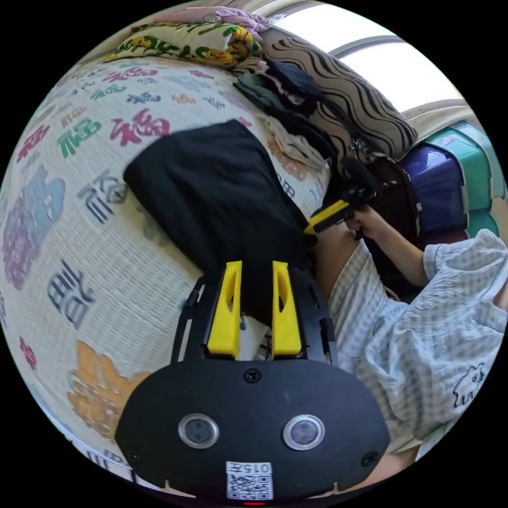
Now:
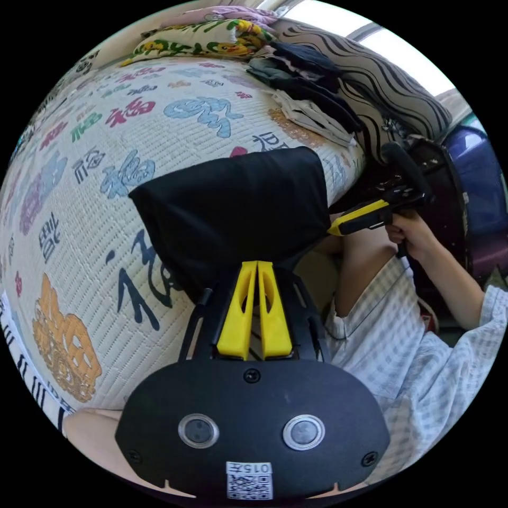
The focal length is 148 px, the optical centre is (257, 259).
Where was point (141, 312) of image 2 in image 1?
hidden
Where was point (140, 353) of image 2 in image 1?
hidden
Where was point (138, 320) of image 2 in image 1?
hidden
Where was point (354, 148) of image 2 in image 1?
[326, 170]
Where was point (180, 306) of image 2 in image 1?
[251, 325]
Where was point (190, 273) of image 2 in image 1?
[258, 301]
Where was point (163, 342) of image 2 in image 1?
[243, 356]
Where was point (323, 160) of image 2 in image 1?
[308, 190]
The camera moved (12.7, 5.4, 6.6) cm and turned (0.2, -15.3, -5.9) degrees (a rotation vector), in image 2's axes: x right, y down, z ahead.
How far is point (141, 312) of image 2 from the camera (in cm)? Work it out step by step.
Match in image 1: hidden, so can't triangulate
Depth by eye ≈ 13.1 cm
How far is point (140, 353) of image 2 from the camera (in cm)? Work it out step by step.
Match in image 1: hidden, so can't triangulate
Depth by eye ≈ 12.1 cm
